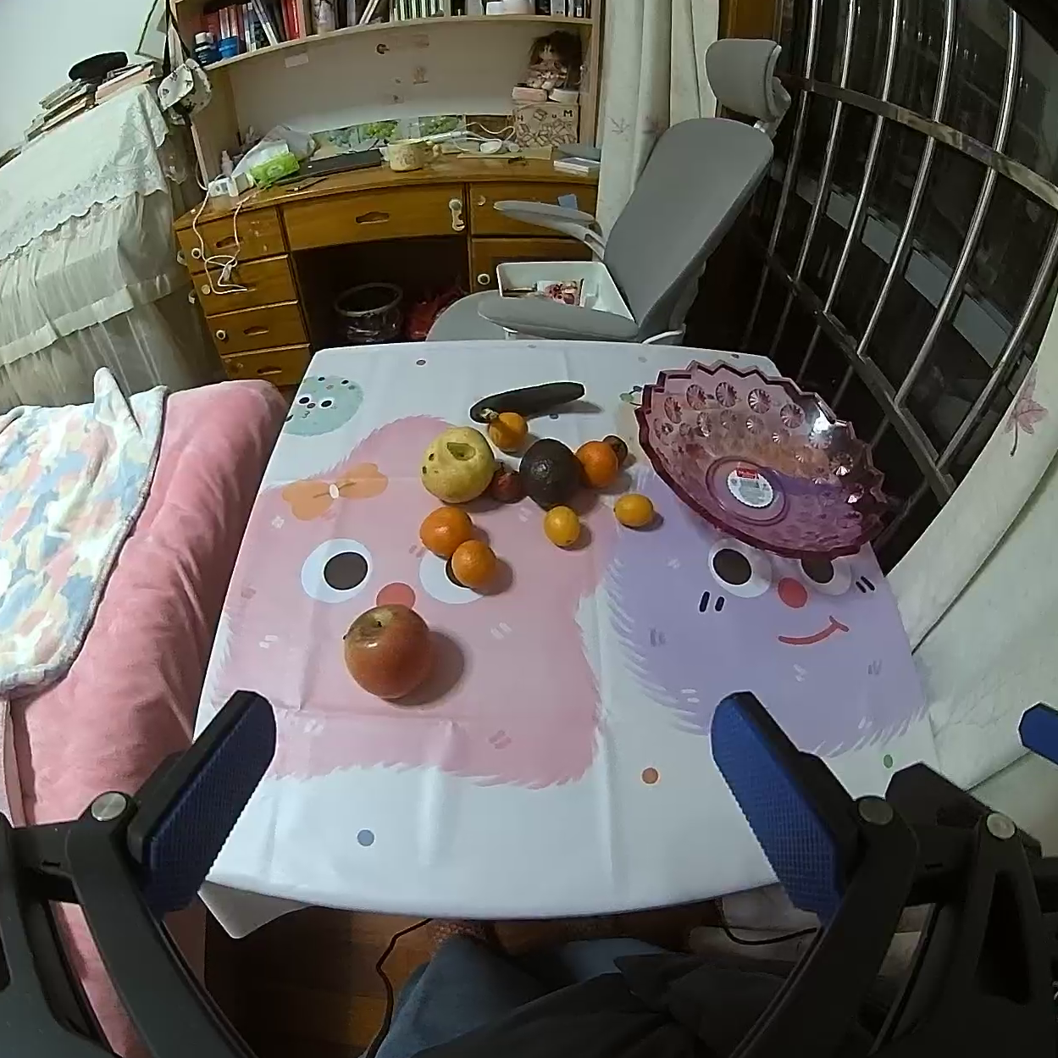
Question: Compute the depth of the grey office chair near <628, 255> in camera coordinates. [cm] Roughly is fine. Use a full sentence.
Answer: The camera sees the grey office chair near <628, 255> at a depth of 90 centimeters.

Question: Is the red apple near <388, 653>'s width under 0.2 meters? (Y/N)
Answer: Y

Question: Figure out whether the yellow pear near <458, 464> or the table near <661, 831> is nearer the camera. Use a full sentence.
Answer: Between the yellow pear near <458, 464> and the table near <661, 831>, the nearer to the camera turns out to be the table.

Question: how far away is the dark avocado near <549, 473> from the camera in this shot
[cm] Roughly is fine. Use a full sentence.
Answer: The z-distance from the camera to the dark avocado near <549, 473> is 46 centimeters.

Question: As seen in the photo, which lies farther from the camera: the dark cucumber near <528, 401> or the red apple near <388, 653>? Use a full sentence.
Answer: Comparing the red apple near <388, 653> and the dark cucumber near <528, 401>, the more distant object is the dark cucumber.

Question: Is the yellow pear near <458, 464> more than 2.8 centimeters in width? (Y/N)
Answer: Y

